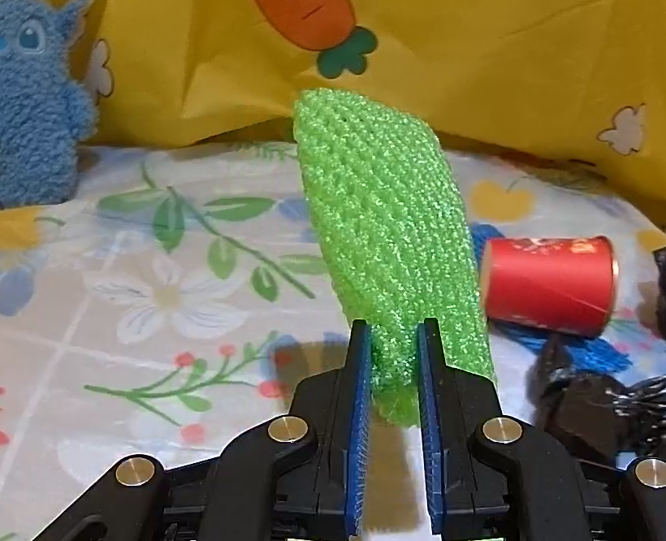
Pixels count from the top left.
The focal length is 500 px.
Prompt: Find the depth of the spot at pixel (28, 433). (in centimeters) Round it. Just the number.
Response: 21

Prompt: Let me know the depth of the spot at pixel (335, 134). (in centimeters) Round it. Just the number.
Response: 15

Prompt: Please compare the spot at pixel (627, 134) and the spot at pixel (98, 248) and say which is nearer to the camera.
Response: spot at pixel (98, 248)

Prompt: Guess how far the spot at pixel (655, 106) is from the lens. (in centimeters) Round it. Just the number.
Response: 43

Prompt: How far does the spot at pixel (214, 323) lie from the point of view of this shot? (in centimeters) Round it. Just the number.
Response: 30

